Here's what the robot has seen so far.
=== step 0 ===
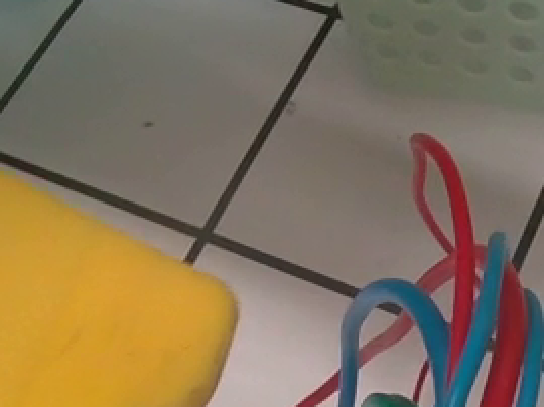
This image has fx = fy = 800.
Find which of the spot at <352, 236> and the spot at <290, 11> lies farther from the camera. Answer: spot at <290, 11>
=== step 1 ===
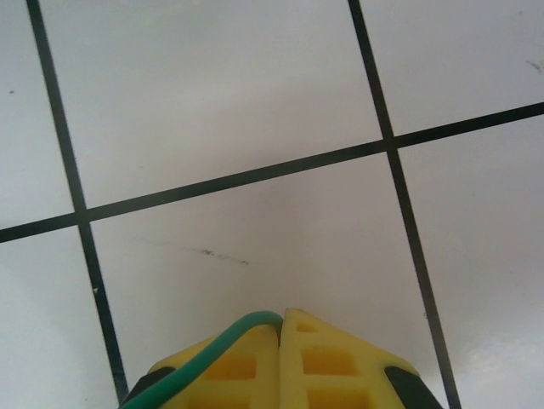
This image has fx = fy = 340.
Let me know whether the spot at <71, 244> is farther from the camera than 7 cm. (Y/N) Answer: Y.
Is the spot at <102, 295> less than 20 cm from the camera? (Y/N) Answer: Y.
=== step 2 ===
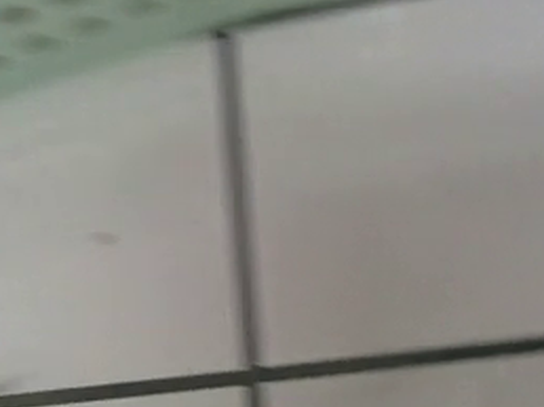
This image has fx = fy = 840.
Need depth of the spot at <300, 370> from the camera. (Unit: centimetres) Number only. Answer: 20.0
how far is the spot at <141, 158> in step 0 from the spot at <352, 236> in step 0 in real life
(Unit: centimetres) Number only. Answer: 8.3
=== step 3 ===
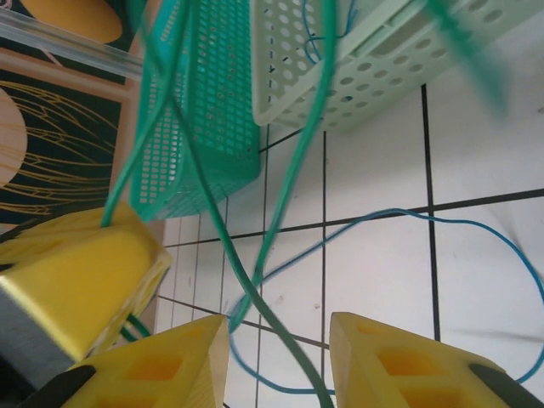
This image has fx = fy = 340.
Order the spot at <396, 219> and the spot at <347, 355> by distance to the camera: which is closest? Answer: spot at <347, 355>
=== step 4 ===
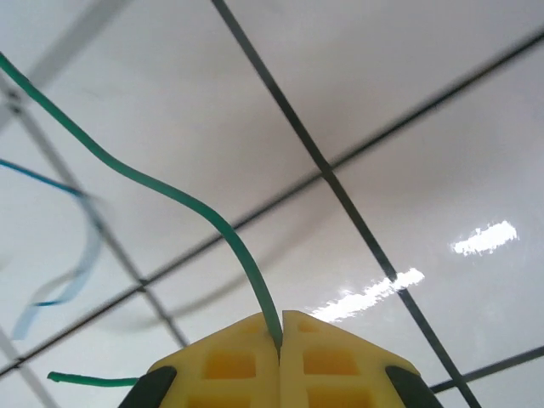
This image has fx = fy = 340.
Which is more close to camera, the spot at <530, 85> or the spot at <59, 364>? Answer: spot at <530, 85>
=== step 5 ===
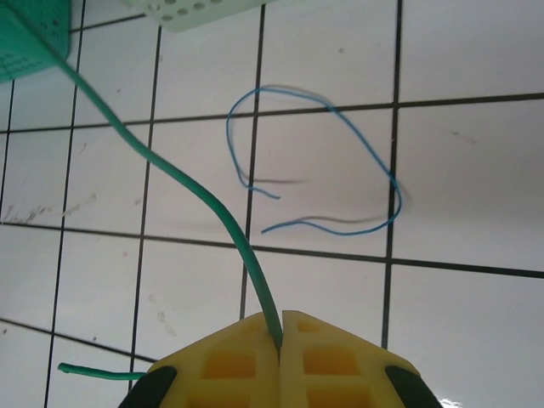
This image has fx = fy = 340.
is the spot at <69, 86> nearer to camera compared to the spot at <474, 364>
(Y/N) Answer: N.
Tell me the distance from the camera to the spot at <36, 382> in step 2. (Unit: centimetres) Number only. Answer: 21.0
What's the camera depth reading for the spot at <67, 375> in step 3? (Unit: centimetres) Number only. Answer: 6.2
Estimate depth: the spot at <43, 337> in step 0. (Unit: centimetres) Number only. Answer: 8.4
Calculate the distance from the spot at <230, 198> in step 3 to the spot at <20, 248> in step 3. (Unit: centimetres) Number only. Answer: 34.7
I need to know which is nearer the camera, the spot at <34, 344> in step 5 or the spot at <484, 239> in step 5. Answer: spot at <484, 239> in step 5
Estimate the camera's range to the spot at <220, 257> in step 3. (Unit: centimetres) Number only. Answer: 46.1
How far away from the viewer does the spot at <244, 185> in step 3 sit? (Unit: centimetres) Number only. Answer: 41.8
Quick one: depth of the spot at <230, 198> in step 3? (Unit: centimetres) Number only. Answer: 46.0
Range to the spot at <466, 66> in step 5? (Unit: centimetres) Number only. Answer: 20.2
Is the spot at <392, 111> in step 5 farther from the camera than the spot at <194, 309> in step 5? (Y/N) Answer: N.
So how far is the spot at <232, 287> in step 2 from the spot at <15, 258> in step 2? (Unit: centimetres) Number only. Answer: 6.3
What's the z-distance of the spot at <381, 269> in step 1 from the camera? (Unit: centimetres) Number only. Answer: 10.6
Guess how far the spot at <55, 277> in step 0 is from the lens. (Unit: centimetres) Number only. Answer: 8.8
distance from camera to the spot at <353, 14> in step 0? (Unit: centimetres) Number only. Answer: 25.1
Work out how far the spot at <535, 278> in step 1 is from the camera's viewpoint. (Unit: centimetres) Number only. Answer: 10.9
